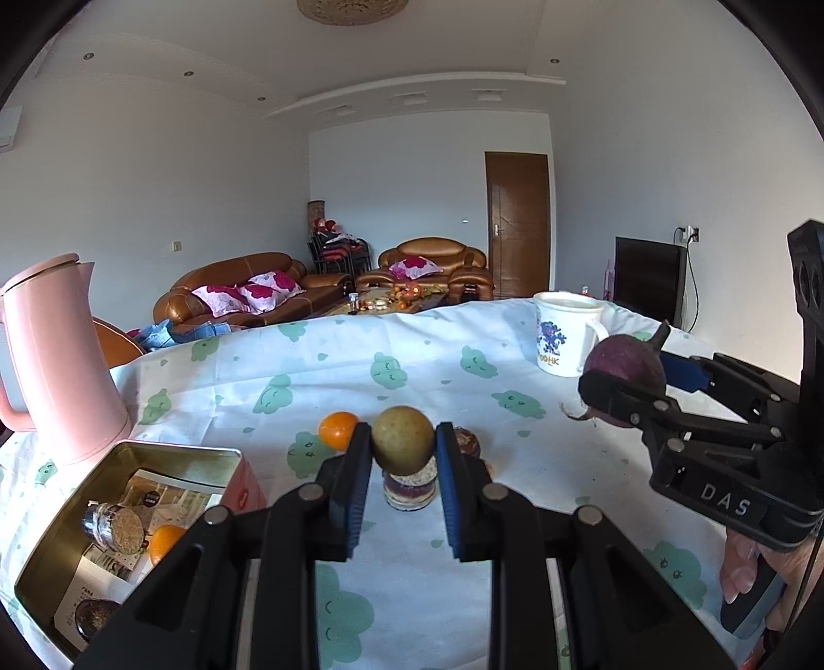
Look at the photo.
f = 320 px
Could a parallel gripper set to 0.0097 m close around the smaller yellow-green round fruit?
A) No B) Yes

A)

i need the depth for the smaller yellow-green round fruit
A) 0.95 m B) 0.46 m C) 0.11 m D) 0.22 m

C)

